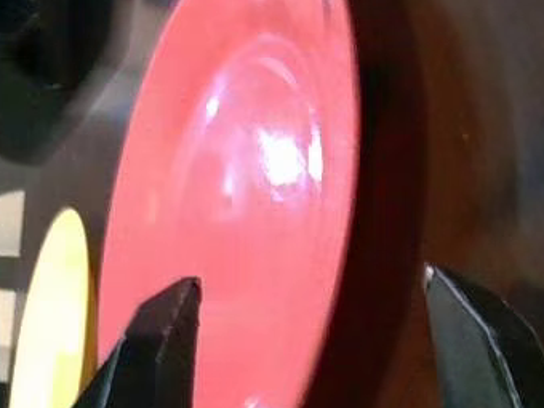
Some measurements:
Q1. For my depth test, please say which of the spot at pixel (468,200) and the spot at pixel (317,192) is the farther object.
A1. spot at pixel (317,192)

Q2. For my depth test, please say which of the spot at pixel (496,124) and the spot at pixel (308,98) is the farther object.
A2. spot at pixel (308,98)

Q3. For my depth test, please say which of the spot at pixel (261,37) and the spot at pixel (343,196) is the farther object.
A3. spot at pixel (261,37)

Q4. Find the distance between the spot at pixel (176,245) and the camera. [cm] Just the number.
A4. 28.5

